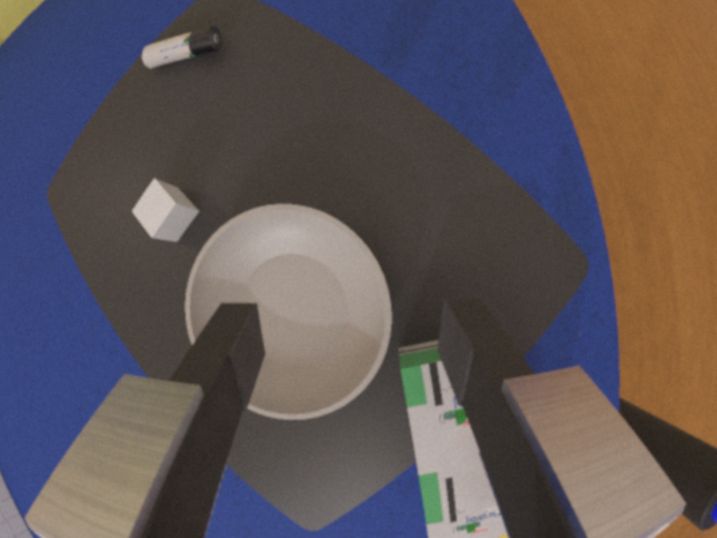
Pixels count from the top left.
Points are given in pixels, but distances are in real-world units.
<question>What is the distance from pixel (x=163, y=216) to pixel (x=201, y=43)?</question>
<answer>13.9 cm</answer>
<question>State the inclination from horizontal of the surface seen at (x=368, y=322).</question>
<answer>38°</answer>
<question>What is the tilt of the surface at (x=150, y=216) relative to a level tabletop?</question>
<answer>0°</answer>
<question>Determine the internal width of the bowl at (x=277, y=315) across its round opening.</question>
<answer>11.0 cm</answer>
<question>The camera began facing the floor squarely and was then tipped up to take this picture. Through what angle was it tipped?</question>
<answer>6°</answer>
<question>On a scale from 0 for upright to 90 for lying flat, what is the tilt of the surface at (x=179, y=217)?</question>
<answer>0°</answer>
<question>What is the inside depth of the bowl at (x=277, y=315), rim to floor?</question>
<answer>2.4 cm</answer>
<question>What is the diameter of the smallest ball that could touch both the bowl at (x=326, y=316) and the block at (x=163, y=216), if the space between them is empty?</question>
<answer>3.6 cm</answer>
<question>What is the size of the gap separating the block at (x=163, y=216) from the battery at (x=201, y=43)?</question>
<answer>11.1 cm</answer>
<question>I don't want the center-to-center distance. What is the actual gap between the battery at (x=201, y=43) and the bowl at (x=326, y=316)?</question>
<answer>14.7 cm</answer>
